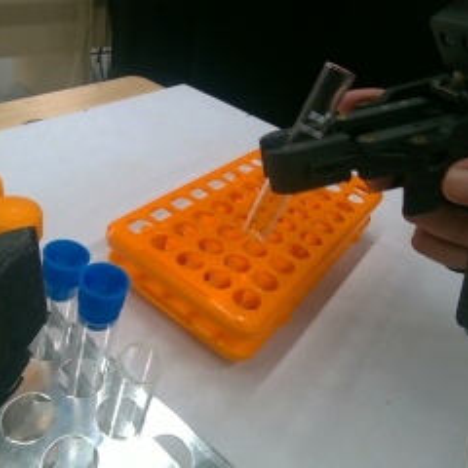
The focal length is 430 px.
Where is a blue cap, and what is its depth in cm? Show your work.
Pixel: (67, 256)
Endpoints: (66, 240), (66, 299)
Apparent span = 299 - 240 = 59 px
True span ≈ 2.1 cm
Depth = focal length × true span / apparent span = 430 × 2.1 / 59 = 15.3 cm
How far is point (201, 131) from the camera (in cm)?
54.3
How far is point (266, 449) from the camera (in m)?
0.234
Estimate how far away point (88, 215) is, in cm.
36.7
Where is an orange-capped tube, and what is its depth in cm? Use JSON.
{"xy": [12, 211], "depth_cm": 15.6}
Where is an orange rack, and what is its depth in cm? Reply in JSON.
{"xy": [229, 281], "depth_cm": 26.7}
